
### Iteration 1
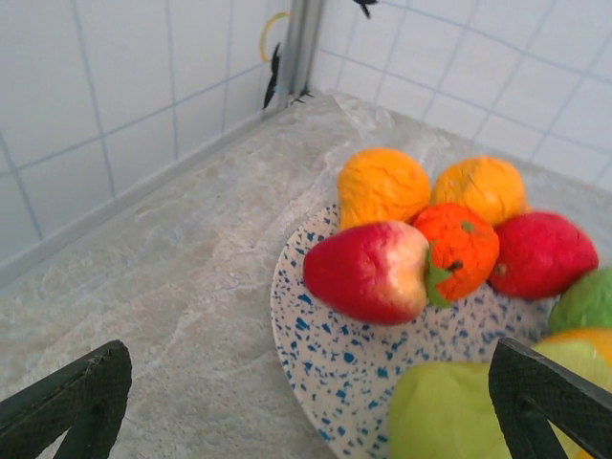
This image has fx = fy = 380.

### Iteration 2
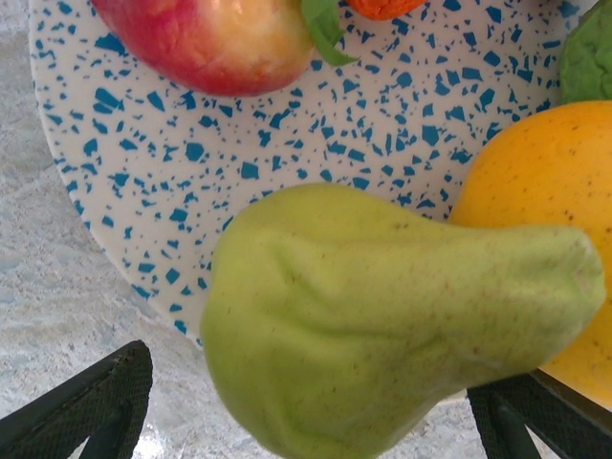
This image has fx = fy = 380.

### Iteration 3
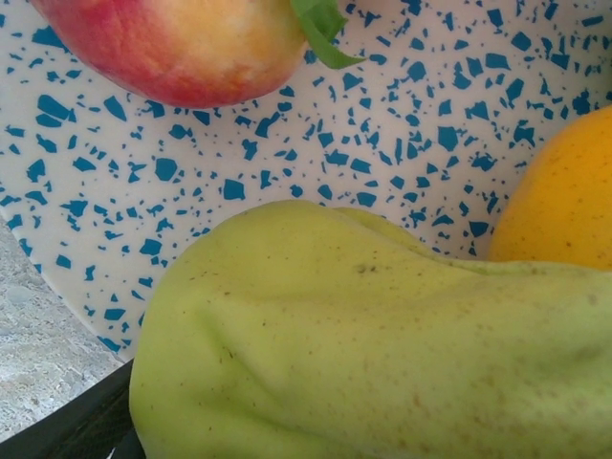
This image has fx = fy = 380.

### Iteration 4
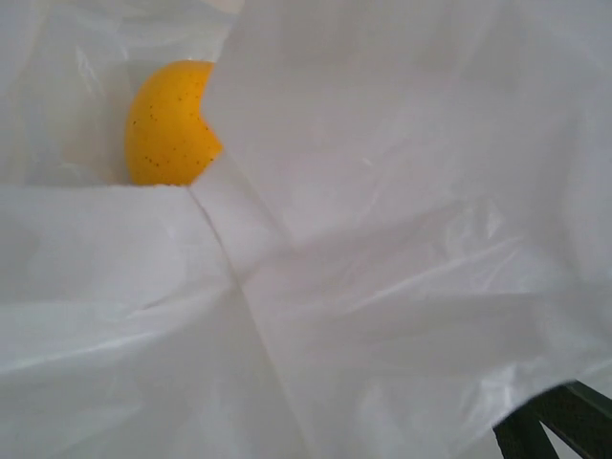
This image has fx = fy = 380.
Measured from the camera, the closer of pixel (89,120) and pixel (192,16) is pixel (89,120).
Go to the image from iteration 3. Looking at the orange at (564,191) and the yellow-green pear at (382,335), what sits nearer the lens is the yellow-green pear.
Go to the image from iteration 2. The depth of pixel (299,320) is 7 cm.
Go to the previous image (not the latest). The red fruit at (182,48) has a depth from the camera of 6 cm.
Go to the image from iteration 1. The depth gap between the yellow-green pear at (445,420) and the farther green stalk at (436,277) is 6 cm.
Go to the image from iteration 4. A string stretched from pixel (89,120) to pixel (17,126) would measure 3 cm.
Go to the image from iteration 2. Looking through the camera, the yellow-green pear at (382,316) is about 6 cm away.
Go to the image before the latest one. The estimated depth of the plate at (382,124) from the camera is 11 cm.
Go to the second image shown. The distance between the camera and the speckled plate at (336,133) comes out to 14 cm.
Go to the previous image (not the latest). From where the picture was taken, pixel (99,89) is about 10 cm away.
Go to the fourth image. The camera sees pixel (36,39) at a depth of 21 cm.
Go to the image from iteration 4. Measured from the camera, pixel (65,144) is 19 cm away.
